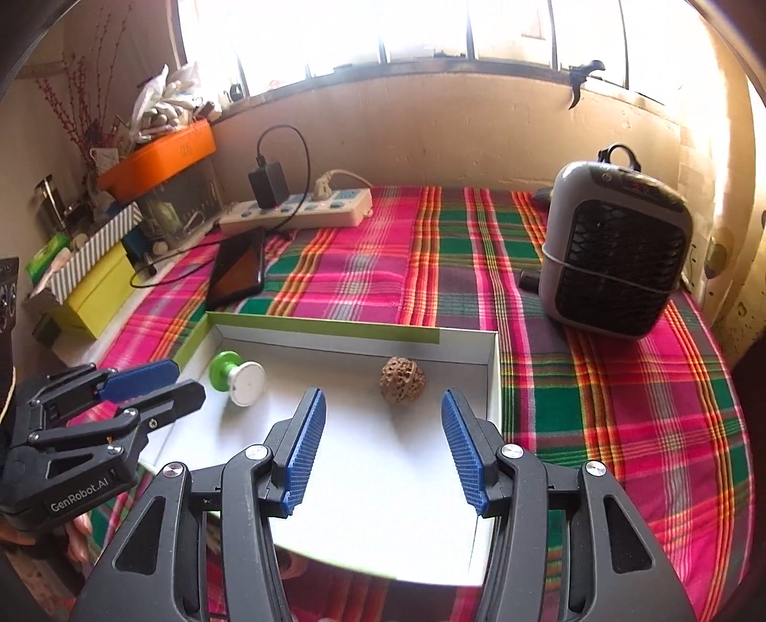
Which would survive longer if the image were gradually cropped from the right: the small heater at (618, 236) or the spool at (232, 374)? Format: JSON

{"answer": "the spool"}

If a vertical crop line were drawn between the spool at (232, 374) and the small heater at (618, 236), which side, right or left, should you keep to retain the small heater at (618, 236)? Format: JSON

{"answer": "right"}

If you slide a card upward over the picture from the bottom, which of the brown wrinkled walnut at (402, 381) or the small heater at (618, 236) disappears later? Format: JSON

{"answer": "the small heater"}

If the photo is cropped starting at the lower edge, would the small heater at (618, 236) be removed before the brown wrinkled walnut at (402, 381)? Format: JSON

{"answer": "no"}

